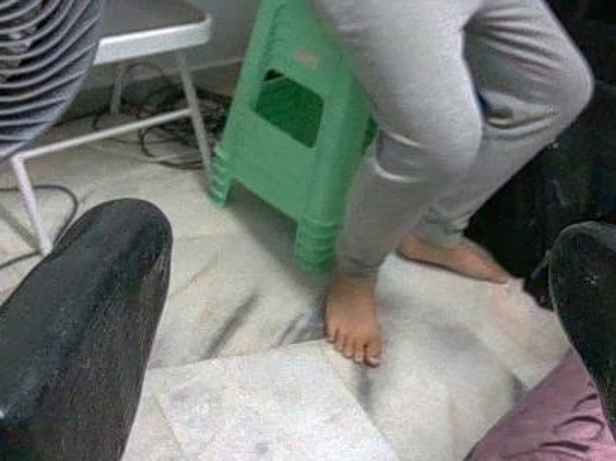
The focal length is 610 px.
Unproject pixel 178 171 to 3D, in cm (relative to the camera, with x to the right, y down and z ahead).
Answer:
(-28.9, -13.2, 136.9)

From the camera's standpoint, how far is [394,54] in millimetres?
824

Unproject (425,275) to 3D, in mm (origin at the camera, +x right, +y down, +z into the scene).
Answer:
(248, 93, 1286)

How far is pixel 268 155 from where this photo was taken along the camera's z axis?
1189mm

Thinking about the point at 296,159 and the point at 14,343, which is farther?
the point at 296,159

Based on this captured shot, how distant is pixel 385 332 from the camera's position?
3.744 feet

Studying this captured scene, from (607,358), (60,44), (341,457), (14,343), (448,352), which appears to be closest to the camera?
(14,343)

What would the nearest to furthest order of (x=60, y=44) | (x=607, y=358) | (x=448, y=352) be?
(x=607, y=358) → (x=60, y=44) → (x=448, y=352)

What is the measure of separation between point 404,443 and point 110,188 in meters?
0.764

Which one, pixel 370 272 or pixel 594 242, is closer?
pixel 594 242

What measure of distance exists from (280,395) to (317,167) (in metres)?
0.400

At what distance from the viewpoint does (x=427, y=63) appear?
0.818 m

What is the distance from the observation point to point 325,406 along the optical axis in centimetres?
99.2

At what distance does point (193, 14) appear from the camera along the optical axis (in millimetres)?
1124

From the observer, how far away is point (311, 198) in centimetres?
114.5

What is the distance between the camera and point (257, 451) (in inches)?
35.76

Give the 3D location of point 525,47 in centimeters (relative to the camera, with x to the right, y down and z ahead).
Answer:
(35.3, -29.8, 96.9)

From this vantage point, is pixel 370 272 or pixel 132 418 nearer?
pixel 132 418

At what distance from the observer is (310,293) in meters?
1.175

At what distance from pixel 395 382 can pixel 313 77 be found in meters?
0.545

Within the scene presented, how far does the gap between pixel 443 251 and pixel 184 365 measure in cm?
57.7

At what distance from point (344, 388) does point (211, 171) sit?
0.566 m

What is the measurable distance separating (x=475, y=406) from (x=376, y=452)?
0.707 feet
